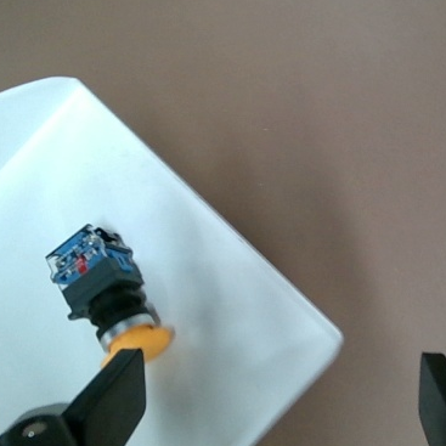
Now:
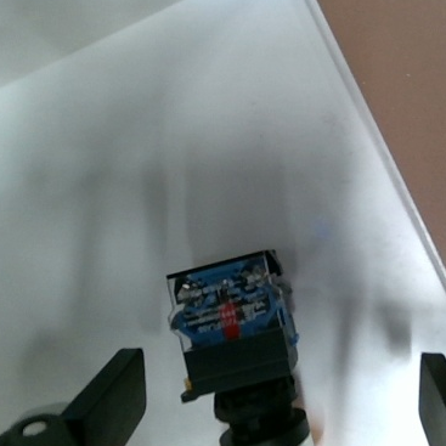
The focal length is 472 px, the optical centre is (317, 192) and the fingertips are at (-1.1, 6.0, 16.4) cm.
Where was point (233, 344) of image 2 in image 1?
[84, 275]
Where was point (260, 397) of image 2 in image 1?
[107, 296]
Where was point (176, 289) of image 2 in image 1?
[52, 261]
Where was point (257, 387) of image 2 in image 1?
[103, 292]
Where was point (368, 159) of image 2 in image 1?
[152, 165]
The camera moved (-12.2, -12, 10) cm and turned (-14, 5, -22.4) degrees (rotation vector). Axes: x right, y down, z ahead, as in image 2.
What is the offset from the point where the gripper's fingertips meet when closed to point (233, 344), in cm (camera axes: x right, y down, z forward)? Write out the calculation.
Match in image 1: (84, 275)
Lens distortion: small
Corrected for the turn = (84, 275) rotated by (14, -5, 22.4) degrees = (36, 54)
Parallax in y = 54 - 344 = -290 px
Pixels from centre = 54 - 192 = -138 px
Depth = (focal length * move down - pixels from centre * move ahead) / parallax = (472 * (-12) - (-138) * 10) / (-290) = (-5664 - (-1380)) / (-290) = -4284 / (-290) = 14.8 cm
Right of the camera = (x - centre x) * depth / focal length = (233 - 317) * 14.8 / 472 = -2.6 cm
Down from the camera = (y - centre y) * depth / focal length = (344 - 192) * 14.8 / 472 = 4.8 cm
From the fingertips = (right, down, depth) - fingertips = (-2.6, 4.8, 14.8) - (-1.1, 6.0, 16.4) = (-1.5, -1.2, -1.6) cm
Would the fingertips close on that exact spot? maybe
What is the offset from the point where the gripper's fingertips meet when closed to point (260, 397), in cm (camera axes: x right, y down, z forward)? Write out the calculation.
Match in image 1: (107, 296)
Lens distortion: small
Corrected for the turn = (107, 296) rotated by (14, -5, 22.4) degrees = (54, 85)
Parallax in y = 85 - 397 = -312 px
Pixels from centre = 85 - 192 = -107 px
Depth = (focal length * move down - pixels from centre * move ahead) / parallax = (472 * (-12) - (-107) * 10) / (-312) = (-5664 - (-1070)) / (-312) = -4594 / (-312) = 14.7 cm
Right of the camera = (x - centre x) * depth / focal length = (260 - 317) * 14.7 / 472 = -1.8 cm
Down from the camera = (y - centre y) * depth / focal length = (397 - 192) * 14.7 / 472 = 6.4 cm
From the fingertips = (right, down, depth) - fingertips = (-1.8, 6.4, 14.7) - (-1.1, 6.0, 16.4) = (-0.7, 0.4, -1.7) cm
Would the fingertips close on that exact spot? yes
